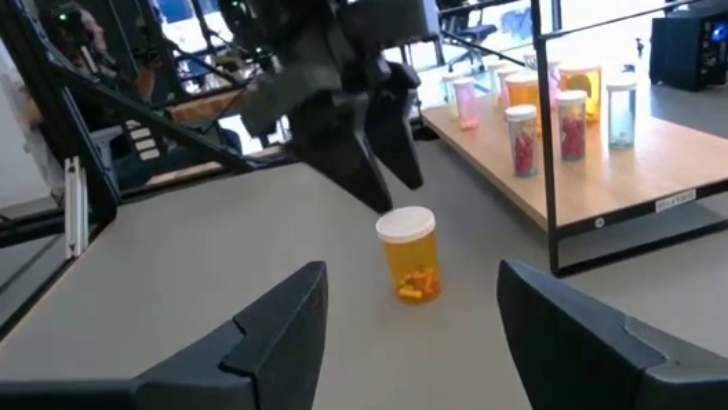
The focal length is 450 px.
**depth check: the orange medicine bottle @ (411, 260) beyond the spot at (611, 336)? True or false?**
True.

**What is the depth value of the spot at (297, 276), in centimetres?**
9.5 centimetres.

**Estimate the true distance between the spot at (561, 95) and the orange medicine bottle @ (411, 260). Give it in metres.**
0.208 metres.

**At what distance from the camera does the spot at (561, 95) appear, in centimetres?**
39.7 centimetres.

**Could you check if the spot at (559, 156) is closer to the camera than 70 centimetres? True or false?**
True.

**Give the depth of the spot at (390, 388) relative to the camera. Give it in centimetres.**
27.9 centimetres.

